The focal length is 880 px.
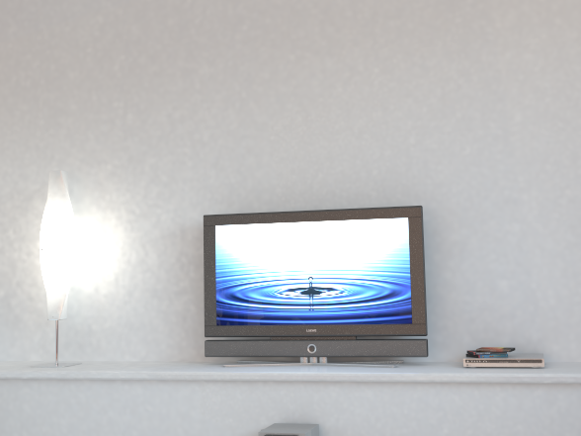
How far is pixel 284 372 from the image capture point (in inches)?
191

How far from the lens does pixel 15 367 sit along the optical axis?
5.54m

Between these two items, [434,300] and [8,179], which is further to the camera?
[8,179]

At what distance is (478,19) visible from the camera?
533cm

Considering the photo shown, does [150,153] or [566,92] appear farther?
[150,153]

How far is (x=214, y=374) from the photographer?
4.96 metres

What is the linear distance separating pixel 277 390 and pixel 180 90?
84.1 inches

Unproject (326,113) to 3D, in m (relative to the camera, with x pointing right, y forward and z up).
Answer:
(0.23, 5.55, 0.67)

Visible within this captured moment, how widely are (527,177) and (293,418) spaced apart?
6.42 feet

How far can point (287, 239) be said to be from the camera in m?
5.31

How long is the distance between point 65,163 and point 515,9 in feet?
10.3

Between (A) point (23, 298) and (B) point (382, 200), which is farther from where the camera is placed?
(A) point (23, 298)

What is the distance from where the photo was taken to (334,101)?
18.2 feet

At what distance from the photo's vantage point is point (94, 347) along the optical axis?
588cm

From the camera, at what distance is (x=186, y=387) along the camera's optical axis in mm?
5047

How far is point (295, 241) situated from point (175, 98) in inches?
53.2

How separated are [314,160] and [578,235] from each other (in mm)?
1655

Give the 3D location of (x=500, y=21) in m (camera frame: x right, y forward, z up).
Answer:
(1.28, 5.29, 1.20)

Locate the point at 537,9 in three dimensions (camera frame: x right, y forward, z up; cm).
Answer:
(149, 524, 126)

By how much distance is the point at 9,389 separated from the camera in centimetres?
535

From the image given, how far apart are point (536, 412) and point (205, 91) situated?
2875 millimetres
